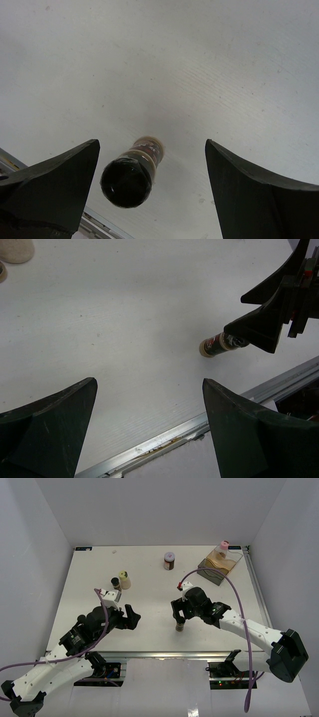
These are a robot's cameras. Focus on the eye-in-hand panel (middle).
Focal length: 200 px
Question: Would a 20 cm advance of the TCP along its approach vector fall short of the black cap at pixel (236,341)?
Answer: no

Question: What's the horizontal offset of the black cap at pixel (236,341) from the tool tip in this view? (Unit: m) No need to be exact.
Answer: 0.14 m right

